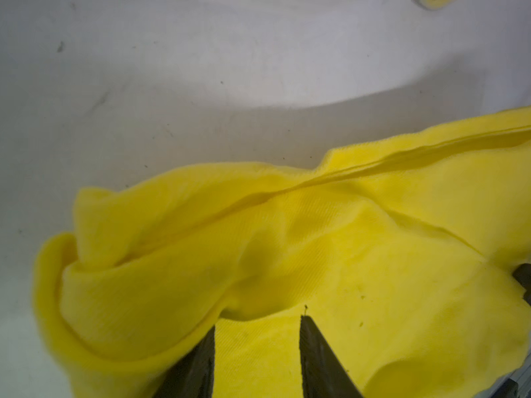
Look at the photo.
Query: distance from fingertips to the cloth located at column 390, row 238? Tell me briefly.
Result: The cloth located at column 390, row 238 lies roughly 0.117 meters from the fingertips.
